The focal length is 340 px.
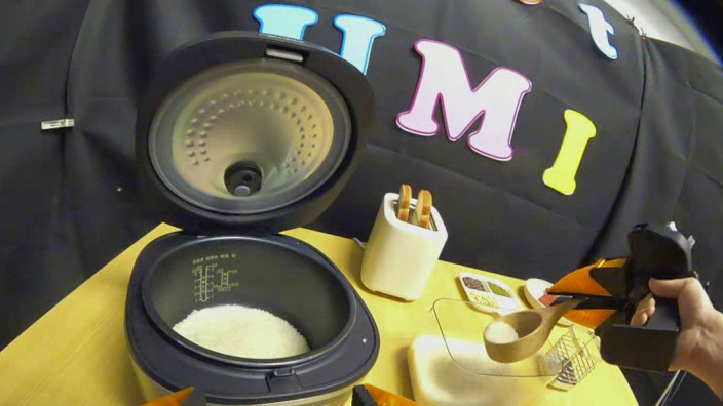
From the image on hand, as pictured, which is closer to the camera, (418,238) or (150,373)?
(150,373)

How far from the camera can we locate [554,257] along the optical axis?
3.217ft

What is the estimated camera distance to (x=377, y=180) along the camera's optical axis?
2.850ft

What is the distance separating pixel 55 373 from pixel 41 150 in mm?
738

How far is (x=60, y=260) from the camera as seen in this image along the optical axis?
66.0cm

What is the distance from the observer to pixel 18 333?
455 mm

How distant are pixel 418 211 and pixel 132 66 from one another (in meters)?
0.866

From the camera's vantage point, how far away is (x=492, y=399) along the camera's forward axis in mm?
347

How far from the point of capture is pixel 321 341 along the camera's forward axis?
12.91 inches

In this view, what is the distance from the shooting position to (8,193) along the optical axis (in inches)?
17.72

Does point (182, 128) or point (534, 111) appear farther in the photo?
point (534, 111)

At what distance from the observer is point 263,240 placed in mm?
378

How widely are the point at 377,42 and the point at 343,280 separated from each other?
72.7cm

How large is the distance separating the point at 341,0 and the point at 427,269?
31.05 inches

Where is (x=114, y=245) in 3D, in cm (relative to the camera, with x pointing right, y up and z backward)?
(-75.1, -13.1, -79.2)

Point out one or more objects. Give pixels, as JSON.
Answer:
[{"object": "spoon", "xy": [527, 331]}, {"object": "clear rice box", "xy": [455, 375]}]

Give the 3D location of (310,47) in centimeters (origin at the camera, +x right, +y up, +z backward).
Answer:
(-3.4, 15.1, -24.8)
